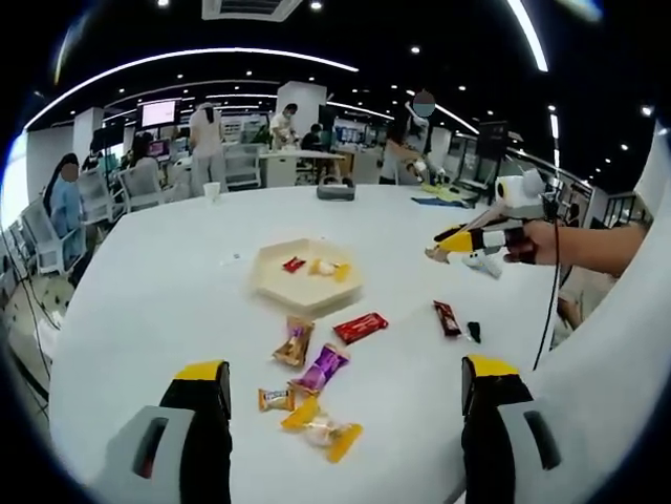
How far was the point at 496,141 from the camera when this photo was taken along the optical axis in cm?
135.2

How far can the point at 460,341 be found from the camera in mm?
322

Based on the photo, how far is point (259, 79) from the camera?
151.84 inches

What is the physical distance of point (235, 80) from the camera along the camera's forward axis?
11.614ft

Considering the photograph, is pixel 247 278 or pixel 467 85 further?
pixel 467 85

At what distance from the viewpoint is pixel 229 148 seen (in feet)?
7.689

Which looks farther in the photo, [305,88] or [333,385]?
[305,88]

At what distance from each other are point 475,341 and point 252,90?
659.9cm

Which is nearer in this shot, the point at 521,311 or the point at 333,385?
the point at 333,385

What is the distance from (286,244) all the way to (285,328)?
0.695ft

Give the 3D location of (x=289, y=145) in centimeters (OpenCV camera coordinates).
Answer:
(-89.2, -191.7, 339.6)

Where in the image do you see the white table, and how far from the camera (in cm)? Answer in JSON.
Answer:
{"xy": [157, 284], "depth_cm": 33.6}

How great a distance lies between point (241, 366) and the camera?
24.4 cm

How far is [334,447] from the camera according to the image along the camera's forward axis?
166 millimetres

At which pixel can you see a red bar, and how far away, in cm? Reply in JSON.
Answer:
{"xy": [361, 329], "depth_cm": 31.9}

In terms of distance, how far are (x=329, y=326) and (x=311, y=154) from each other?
295.0 cm

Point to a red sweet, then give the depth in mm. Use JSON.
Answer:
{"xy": [296, 266], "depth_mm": 438}

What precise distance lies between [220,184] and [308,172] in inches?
71.25

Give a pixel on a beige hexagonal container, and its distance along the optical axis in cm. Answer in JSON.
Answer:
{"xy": [274, 281], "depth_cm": 39.9}

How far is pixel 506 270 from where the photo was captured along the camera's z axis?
575 millimetres

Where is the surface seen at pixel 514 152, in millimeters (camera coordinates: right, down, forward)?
(4726, -2871, 4213)
